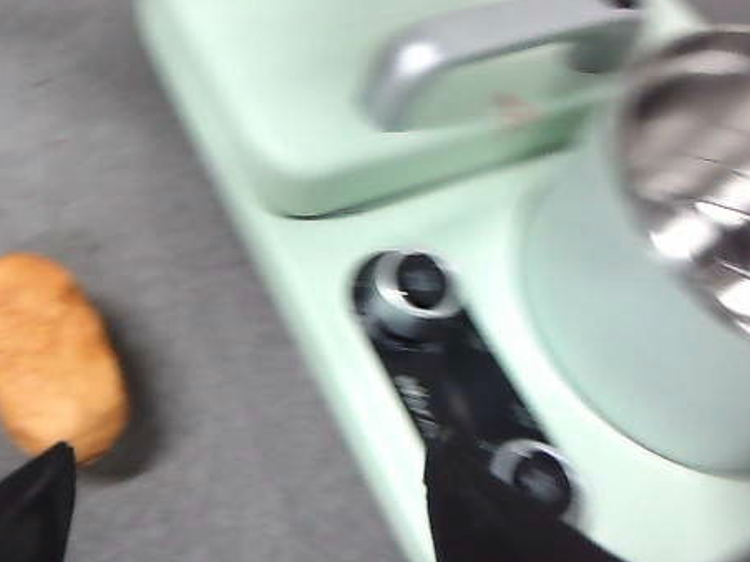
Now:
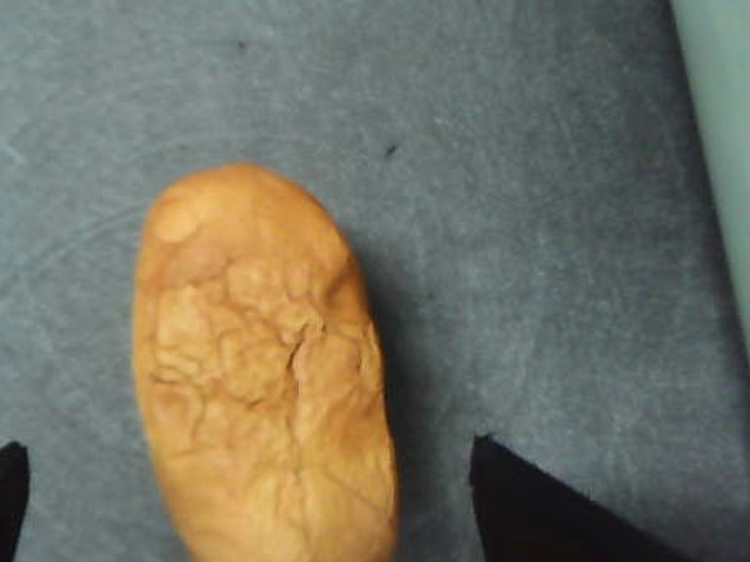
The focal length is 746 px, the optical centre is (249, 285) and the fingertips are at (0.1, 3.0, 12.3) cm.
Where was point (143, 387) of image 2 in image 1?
out of view
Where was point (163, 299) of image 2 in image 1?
out of view
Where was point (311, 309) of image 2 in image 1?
[58, 304]
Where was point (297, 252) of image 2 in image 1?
[46, 281]
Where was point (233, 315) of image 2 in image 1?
[20, 316]
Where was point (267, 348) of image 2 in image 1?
[40, 327]
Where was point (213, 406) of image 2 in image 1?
[17, 358]
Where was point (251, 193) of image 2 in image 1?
[18, 263]
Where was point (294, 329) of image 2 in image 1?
[51, 315]
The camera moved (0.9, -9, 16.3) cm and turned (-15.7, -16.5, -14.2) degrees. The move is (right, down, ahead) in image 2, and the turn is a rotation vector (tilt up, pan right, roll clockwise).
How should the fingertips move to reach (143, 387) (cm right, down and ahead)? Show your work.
In image 1: out of view, so can't triangulate
Depth ≈ 15.0 cm
Right of the camera = (x - centre x) × depth / focal length = (143 - 249) × 15.0 / 746 = -2.1 cm
Down from the camera = (y - centre y) × depth / focal length = (387 - 285) × 15.0 / 746 = 2.1 cm
Offset = (right, down, depth) - fingertips = (-2.1, 2.1, 15.0) - (0.1, 3.0, 12.3) = (-2.2, -0.9, 2.7) cm
Is that point where the fingertips would close? no
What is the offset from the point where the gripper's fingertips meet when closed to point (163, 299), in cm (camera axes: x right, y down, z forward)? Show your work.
In image 1: out of view, so can't triangulate
Depth ≈ 15.1 cm
Right of the camera = (x - centre x) × depth / focal length = (163 - 249) × 15.1 / 746 = -1.7 cm
Down from the camera = (y - centre y) × depth / focal length = (299 - 285) × 15.1 / 746 = 0.3 cm
Offset = (right, down, depth) - fingertips = (-1.7, 0.3, 15.1) - (0.1, 3.0, 12.3) = (-1.8, -2.7, 2.8) cm
Is that point where the fingertips would close? no
